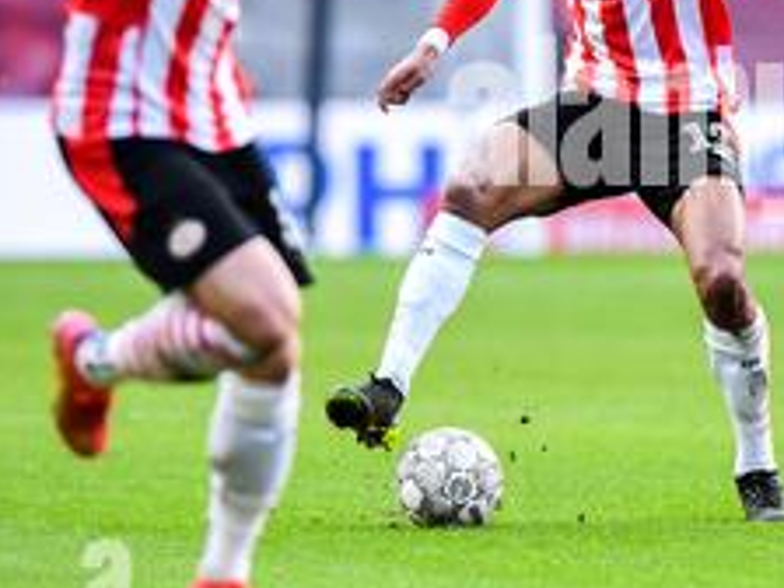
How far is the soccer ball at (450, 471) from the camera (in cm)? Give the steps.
Opposite edges: (396, 478), (505, 478)
True size ≈ 30.7 cm
Size in pixels = 505 - 396 = 109 px
Focal length ≈ 3450 px
Distance = focal length · true size / size in pixels = 3450 · 30.7 / 109 = 971.7 cm
